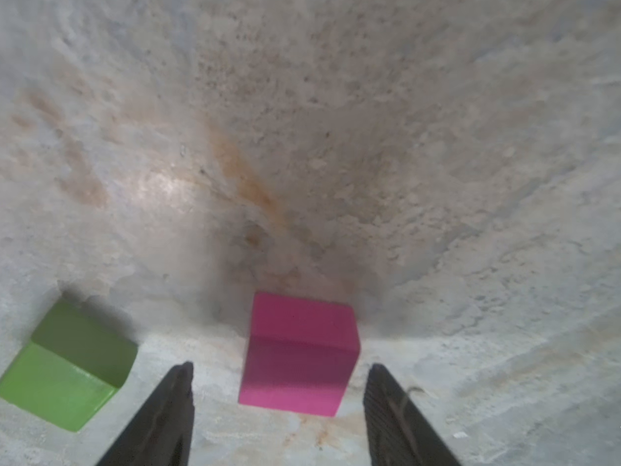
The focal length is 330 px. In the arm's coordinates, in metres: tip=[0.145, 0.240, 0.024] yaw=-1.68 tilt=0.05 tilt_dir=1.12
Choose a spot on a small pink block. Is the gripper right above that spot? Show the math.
Small pink block: at (300, 353)
Where the gripper would land: (280, 374)
Gap right in the picture ~ 0.005 m
Gap up in the picture ~ 0.008 m
Picture right, in the arm's axes = (cos(yaw), sin(yaw)) = (cos(-1.68), sin(-1.68)) = (-0.109, -0.994)
Picture up, in the arm's axes = (-sin(yaw), cos(yaw)) = (0.994, -0.109)
Move = gap right * picture right + gap up * picture up = 0.005 * (-0.109, -0.994) + 0.008 * (0.994, -0.109) = (0.007, -0.006) m
Target = tip + move = (0.145, 0.240) + (0.007, -0.006) = (0.152, 0.234) m
Length of the move = sqrt(0.007**2 + (-0.006)**2) = 0.009 m
Lined up (within 0.02 m)? 0.009 < 0.02, so yes
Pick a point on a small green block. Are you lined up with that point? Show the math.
Small green block: at (68, 367)
Where the gripper would land: (280, 374)
Gap right in the picture ~ -0.062 m
Gap up in the picture ~ -0.001 m
Picture right, in the arm's axes = (cos(yaw), sin(yaw)) = (cos(-1.68), sin(-1.68)) = (-0.109, -0.994)
Picture up, in the arm's axes = (-sin(yaw), cos(yaw)) = (0.994, -0.109)
Move = gap right * picture right + gap up * picture up = -0.062 * (-0.109, -0.994) + (-0.001) * (0.994, -0.109) = (0.006, 0.062) m
Target = tip + move = (0.145, 0.240) + (0.006, 0.062) = (0.151, 0.302) m
Length of the move = sqrt(0.006**2 + 0.062**2) = 0.062 m
Lined up (within 0.02 m)? 0.062 >= 0.02, so no
